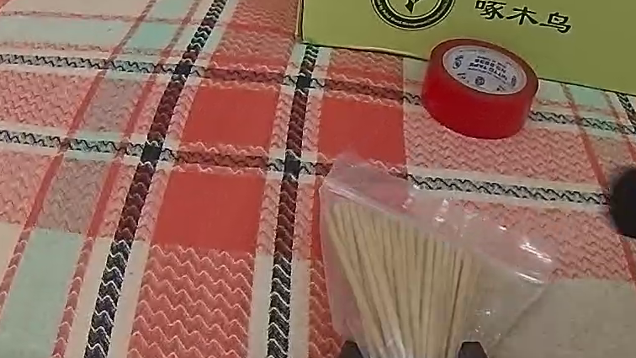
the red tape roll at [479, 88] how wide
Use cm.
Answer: Around 4.5 cm
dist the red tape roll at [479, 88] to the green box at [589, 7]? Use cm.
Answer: Around 7.5 cm
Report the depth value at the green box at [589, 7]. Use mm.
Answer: Around 266 mm
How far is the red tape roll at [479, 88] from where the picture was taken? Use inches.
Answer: Around 9.4 in
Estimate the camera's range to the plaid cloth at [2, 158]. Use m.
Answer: Around 0.187 m
